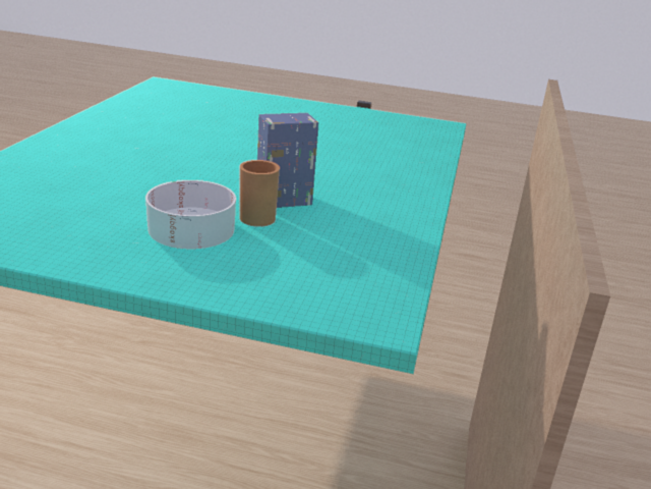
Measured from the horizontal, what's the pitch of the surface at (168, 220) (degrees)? Approximately 90 deg
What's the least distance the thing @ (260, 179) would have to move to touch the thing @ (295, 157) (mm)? Approximately 9 mm
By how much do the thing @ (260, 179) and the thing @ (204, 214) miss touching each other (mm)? Approximately 14 mm
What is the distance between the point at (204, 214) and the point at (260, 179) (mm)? Approximately 108 mm
